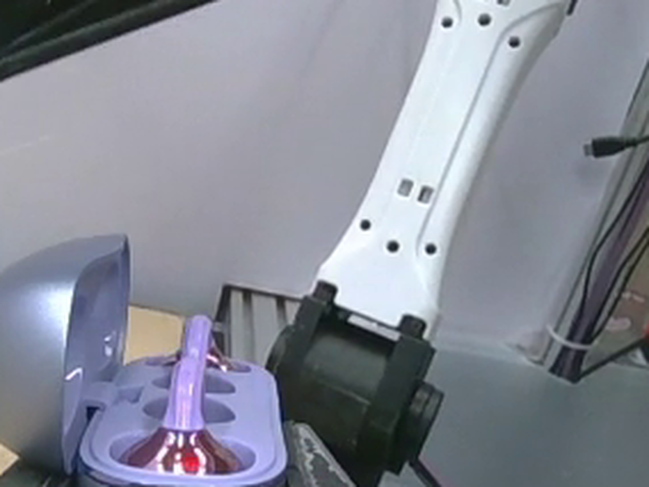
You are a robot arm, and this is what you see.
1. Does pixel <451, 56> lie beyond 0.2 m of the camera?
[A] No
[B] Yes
[B] Yes
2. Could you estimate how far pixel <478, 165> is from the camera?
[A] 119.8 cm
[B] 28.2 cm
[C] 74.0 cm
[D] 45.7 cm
[D] 45.7 cm
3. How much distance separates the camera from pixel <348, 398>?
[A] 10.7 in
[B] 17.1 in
[B] 17.1 in
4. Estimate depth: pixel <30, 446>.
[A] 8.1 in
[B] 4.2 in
[B] 4.2 in
